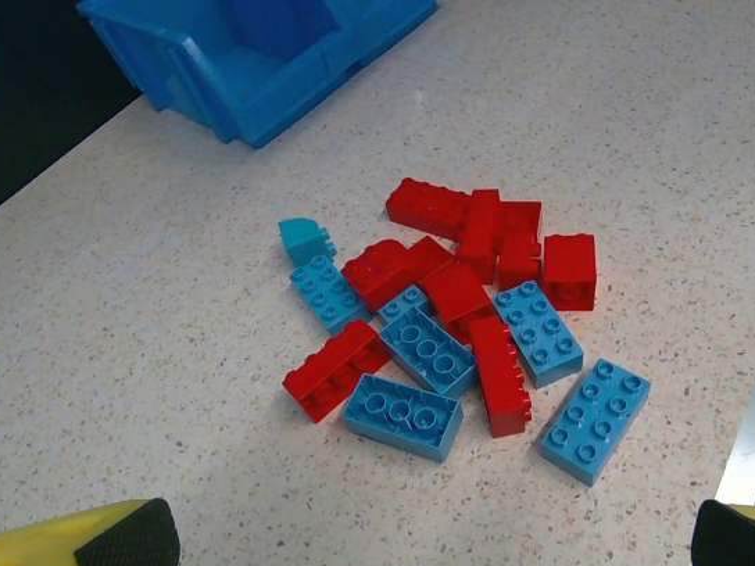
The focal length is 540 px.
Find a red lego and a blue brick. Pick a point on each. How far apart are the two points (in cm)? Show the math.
Red lego: at (329, 375), depth ≈ 32.4 cm
Blue brick: at (418, 422), depth ≈ 31.2 cm
Difference in the image plane ≈ 5.9 cm
Depth difference = 32.4 - 31.2 = 1.2 cm
Distance = √(difference in the image plane² + depth difference²) = √(5.9² + 1.2²) = 6.0 cm
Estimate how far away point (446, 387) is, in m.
0.325
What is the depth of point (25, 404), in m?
0.399
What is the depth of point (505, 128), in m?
0.475
